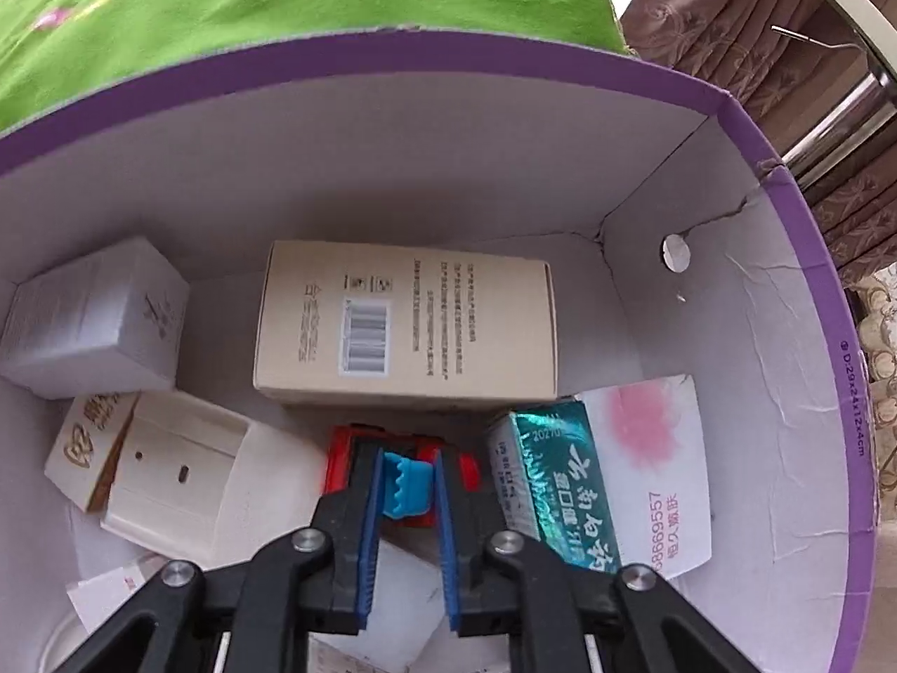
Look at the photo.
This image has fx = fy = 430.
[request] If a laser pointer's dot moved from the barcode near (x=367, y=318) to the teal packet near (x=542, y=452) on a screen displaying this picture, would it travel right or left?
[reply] Right.
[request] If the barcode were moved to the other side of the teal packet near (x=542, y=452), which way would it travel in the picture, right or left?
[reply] Right.
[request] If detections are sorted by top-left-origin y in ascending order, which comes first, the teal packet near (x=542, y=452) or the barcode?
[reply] The barcode.
